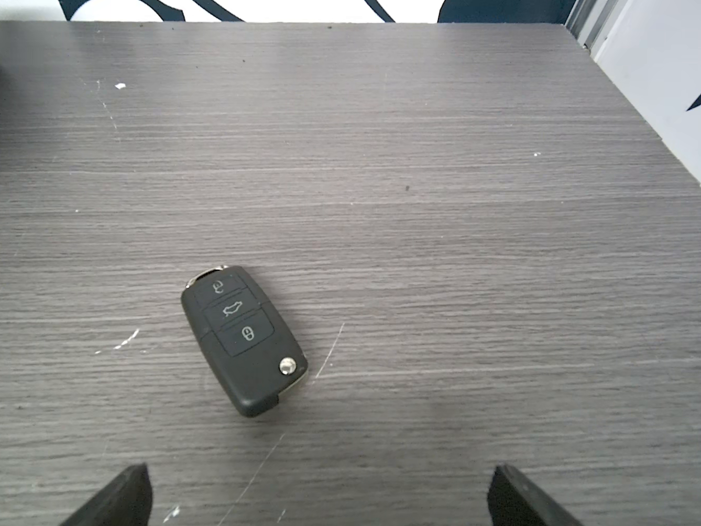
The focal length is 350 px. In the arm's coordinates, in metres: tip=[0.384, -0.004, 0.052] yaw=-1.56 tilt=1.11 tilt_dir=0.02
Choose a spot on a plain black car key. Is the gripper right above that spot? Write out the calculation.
Plain black car key: at (249, 347)
Where the gripper would land: (335, 504)
Offset right in the picture ≈ -0.035 m
Offset up in the picture ≈ 0.050 m
Picture right, in the arm's axes = (cos(yaw), sin(yaw)) = (cos(-1.56), sin(-1.56)) = (0.011, -1.000)
Picture up, in the arm's axes = (-sin(yaw), cos(yaw)) = (1.000, 0.011)
Move = offset right × picture right + offset up × picture up = -0.035 × (0.011, -1.000) + 0.050 × (1.000, 0.011) = (0.050, 0.036) m
Goal = tip + move = (0.384, -0.004) + (0.050, 0.036) = (0.434, 0.032) m
Length of the move = √(0.050² + 0.036²) = 0.062 m
Lined up (within 0.02 m)? 0.062 ≥ 0.02, so no
